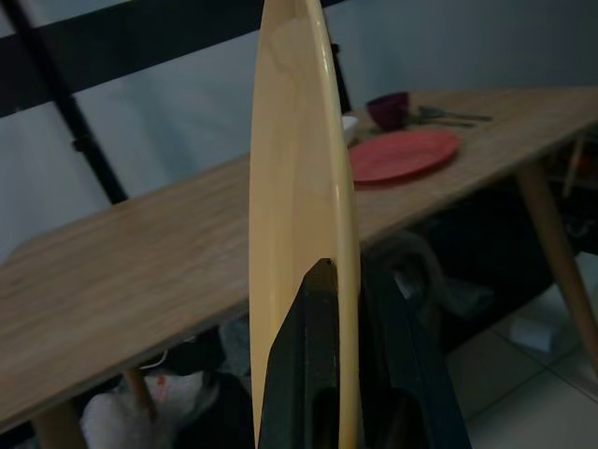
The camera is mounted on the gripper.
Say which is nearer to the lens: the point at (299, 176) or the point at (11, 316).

The point at (299, 176)

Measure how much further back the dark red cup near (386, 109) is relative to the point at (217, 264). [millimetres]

Around 325 mm

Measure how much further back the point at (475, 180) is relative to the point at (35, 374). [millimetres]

Around 134 mm

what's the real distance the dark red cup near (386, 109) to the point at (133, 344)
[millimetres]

Around 649 mm

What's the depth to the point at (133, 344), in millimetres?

Around 365 mm

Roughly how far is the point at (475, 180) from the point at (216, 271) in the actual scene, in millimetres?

Around 349 mm

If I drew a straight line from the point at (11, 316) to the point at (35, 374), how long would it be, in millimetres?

Around 198 mm

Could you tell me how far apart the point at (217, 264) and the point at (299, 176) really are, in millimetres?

Around 330 mm

